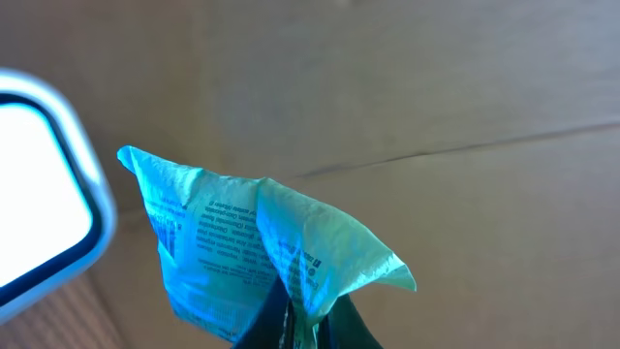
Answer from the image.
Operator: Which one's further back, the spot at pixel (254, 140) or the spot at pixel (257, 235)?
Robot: spot at pixel (254, 140)
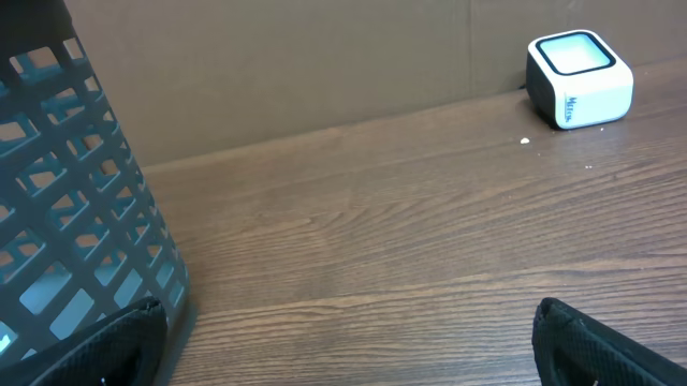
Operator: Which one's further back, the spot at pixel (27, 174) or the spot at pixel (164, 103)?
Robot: spot at pixel (164, 103)
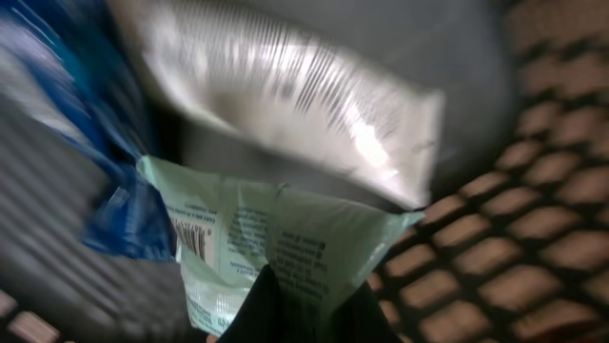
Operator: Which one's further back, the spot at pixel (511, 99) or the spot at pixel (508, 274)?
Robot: spot at pixel (511, 99)
